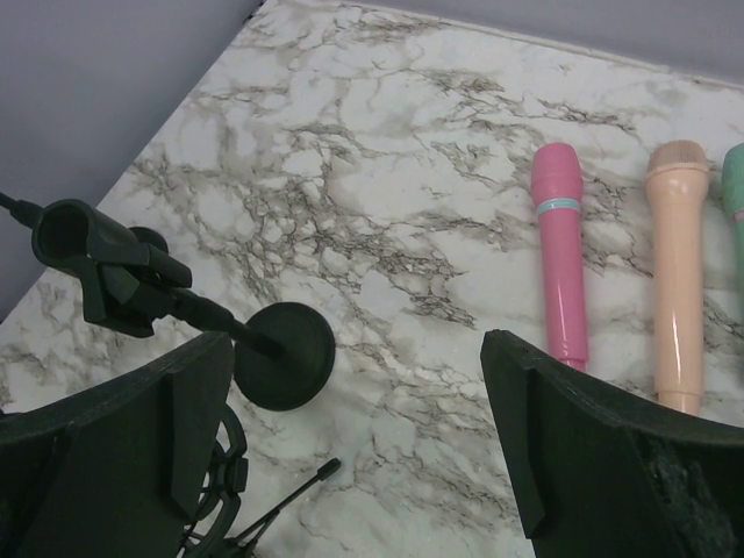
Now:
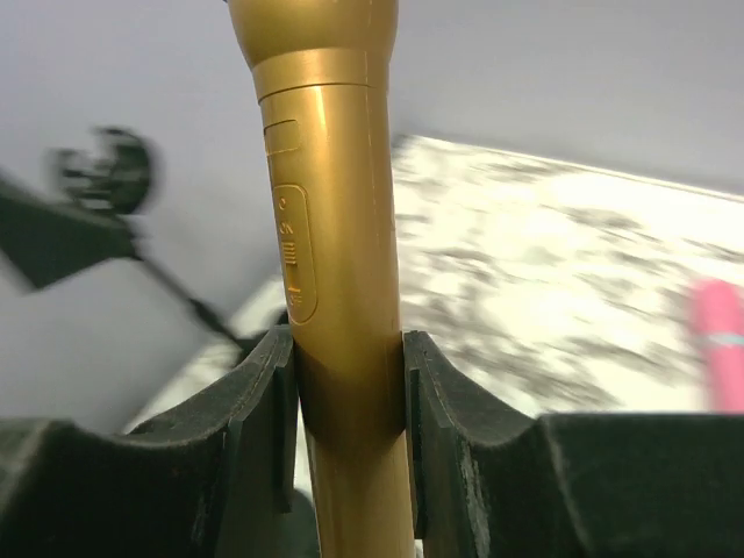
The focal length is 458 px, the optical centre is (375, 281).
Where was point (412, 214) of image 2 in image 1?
[269, 86]
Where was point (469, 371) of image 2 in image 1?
[325, 255]
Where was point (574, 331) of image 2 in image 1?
[429, 207]
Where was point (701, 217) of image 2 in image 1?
[558, 76]
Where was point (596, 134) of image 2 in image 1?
out of view
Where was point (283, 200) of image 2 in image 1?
moved
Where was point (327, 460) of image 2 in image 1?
moved
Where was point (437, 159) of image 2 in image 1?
[297, 18]
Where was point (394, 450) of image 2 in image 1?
moved
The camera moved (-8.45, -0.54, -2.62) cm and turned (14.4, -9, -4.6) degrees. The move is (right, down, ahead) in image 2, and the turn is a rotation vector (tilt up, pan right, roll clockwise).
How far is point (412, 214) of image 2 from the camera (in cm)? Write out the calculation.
Match in image 1: (269, 86)
Lens distortion: small
Without the rotation = (269, 86) rotated by (-14.4, 9, 4.6) degrees = (358, 210)
Parallax in x = 358 - 412 = -54 px
Pixels from centre = 358 - 375 = -17 px
Depth = (focal length * move right - pixels from centre * move ahead) / parallax = (458 * (-8.45) - (-17) * (-2.62)) / (-54) = (-3870.1 - 44.54) / (-54) = -3914.64 / (-54) = 72.5 cm
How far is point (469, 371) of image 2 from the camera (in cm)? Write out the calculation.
Match in image 1: (325, 255)
Lens distortion: small
Without the rotation = (325, 255) rotated by (-14.4, 9, 4.6) degrees = (395, 370)
Parallax in x = 395 - 469 = -74 px
Pixels from centre = 395 - 375 = 20 px
Depth = (focal length * move right - pixels from centre * move ahead) / parallax = (458 * (-8.45) - 20 * (-2.62)) / (-74) = (-3870.1 - (-52.4)) / (-74) = -3817.7 / (-74) = 51.6 cm
